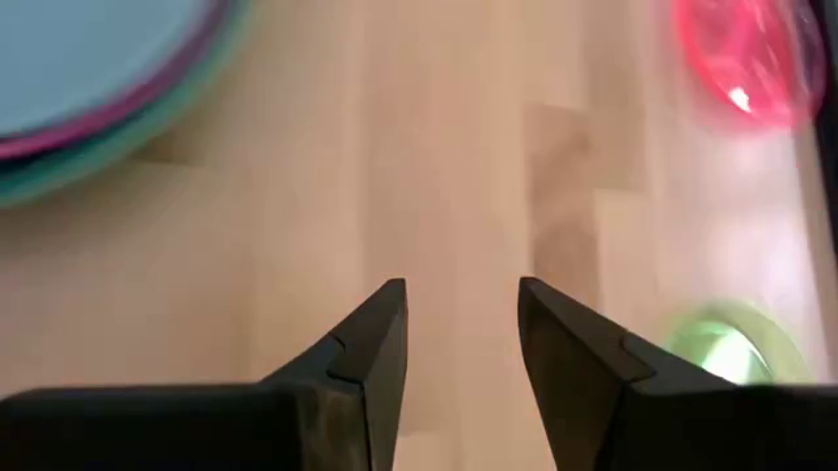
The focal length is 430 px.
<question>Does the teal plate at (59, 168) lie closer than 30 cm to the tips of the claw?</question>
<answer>Yes.</answer>
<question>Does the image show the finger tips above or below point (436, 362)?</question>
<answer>Above.</answer>
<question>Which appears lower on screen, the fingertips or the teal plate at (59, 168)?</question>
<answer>The fingertips.</answer>
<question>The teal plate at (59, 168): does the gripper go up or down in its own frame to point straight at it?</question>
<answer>Up.</answer>
